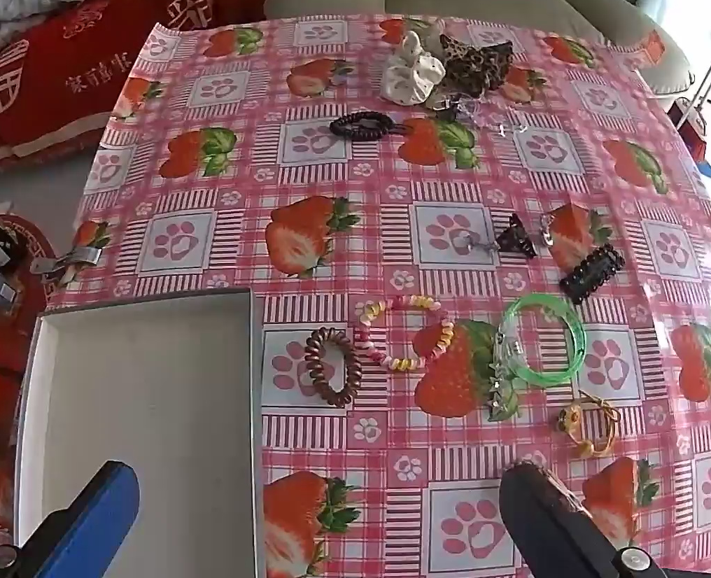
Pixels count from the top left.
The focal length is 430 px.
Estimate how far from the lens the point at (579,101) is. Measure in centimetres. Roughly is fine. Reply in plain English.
Looking through the camera, the point at (579,101) is about 48 centimetres away.

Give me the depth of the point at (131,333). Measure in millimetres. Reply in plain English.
Looking through the camera, the point at (131,333) is about 336 millimetres away.

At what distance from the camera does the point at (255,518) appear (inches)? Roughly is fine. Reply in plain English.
In this image, the depth of the point at (255,518) is roughly 10 inches.

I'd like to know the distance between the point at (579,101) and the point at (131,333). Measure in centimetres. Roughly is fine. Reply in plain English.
A straight line from the point at (579,101) to the point at (131,333) would be 59 centimetres long.

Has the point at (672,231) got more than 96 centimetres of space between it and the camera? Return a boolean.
false

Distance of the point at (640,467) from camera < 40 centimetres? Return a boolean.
true

